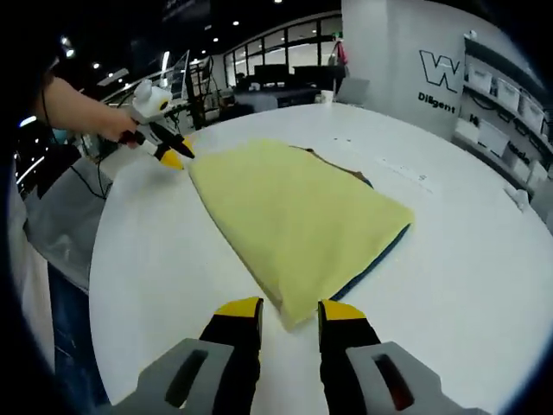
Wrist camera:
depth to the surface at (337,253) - 0.17 m
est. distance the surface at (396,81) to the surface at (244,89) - 2.25 m
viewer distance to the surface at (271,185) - 0.27 m
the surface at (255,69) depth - 2.11 m
